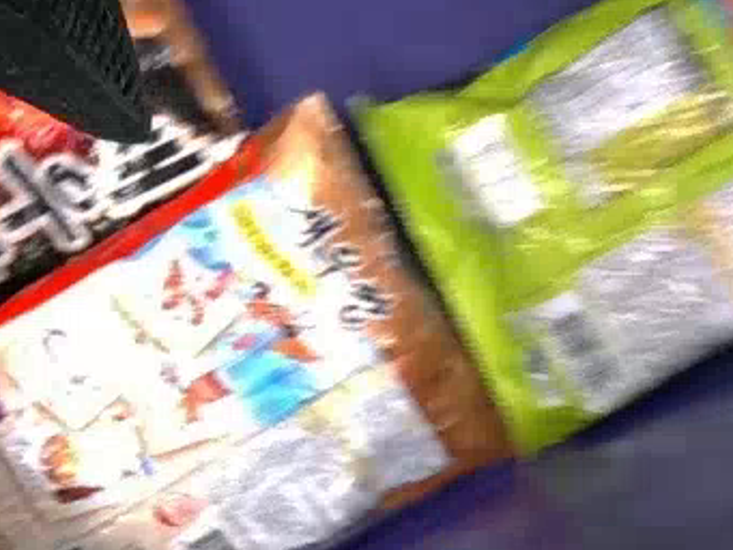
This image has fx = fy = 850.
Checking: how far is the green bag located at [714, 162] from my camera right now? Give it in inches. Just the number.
12.5
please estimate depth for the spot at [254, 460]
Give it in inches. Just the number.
13.5
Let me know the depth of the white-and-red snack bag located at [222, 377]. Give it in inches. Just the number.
13.2
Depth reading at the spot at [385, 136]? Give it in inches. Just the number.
13.9
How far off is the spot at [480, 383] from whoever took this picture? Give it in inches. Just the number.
14.3
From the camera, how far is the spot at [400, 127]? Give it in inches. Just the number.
13.7
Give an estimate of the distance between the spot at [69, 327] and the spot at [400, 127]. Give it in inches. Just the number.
5.8
